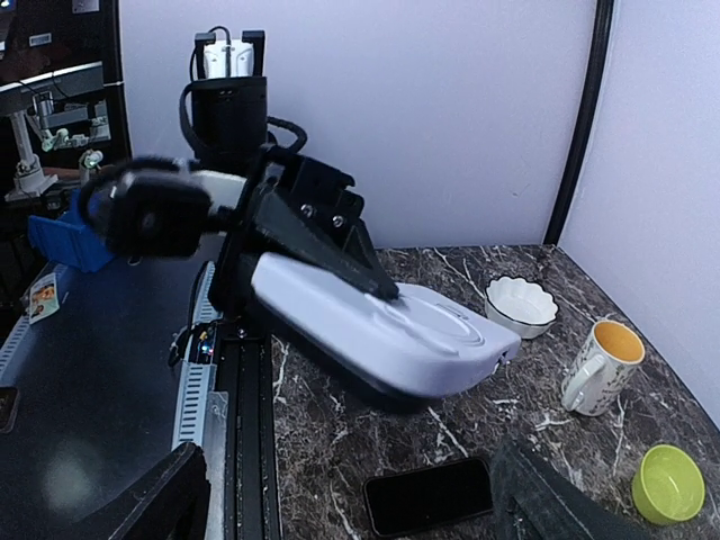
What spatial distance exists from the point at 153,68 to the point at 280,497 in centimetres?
71.3

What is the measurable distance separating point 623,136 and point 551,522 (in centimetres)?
89.8

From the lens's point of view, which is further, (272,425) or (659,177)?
(659,177)

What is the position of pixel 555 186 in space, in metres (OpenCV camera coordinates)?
(0.526, -0.217, 0.876)

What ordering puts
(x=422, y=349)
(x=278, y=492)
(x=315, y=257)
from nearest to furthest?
(x=422, y=349) < (x=315, y=257) < (x=278, y=492)

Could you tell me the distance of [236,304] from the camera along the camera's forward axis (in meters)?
0.20

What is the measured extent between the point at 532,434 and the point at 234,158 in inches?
18.94

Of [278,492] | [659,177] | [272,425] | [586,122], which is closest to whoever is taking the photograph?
[278,492]

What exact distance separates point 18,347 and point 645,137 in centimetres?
125.5

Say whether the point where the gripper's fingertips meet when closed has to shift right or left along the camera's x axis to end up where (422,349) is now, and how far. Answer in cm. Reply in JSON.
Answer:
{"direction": "right", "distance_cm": 1.8}

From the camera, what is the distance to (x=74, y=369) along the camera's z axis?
470 millimetres

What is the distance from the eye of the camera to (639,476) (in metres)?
0.33

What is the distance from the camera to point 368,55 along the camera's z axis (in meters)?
0.65

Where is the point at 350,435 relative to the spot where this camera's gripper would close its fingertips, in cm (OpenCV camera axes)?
(0.0, 15.0, 35.1)

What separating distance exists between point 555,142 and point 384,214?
46.3 cm

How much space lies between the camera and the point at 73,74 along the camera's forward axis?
1.976ft

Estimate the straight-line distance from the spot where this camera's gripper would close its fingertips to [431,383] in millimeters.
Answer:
31

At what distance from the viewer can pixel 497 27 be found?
2.105 ft

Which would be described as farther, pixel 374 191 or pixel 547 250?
pixel 547 250

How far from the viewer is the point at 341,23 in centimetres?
60.4

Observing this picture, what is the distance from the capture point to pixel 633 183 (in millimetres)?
657

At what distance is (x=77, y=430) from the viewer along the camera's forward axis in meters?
0.39

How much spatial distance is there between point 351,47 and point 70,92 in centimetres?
60.7

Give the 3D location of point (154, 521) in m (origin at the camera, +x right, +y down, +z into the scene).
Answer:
(-0.042, 0.054, 0.064)

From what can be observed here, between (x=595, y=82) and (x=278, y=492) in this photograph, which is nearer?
(x=278, y=492)

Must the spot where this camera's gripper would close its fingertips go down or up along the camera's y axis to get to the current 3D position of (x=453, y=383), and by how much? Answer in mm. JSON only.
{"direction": "up", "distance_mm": 20}

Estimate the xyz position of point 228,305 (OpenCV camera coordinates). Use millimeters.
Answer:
(-65, 19, 200)
